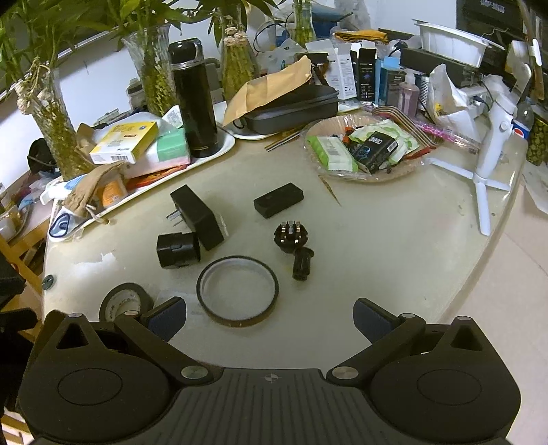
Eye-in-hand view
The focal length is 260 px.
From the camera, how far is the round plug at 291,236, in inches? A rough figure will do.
12 in
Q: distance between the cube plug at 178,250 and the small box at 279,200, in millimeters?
157 mm
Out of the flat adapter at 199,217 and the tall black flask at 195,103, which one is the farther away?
the tall black flask
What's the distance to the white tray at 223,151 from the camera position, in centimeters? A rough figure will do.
47 cm
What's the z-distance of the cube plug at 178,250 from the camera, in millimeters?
288 mm
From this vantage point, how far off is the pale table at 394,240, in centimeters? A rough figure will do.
31 cm
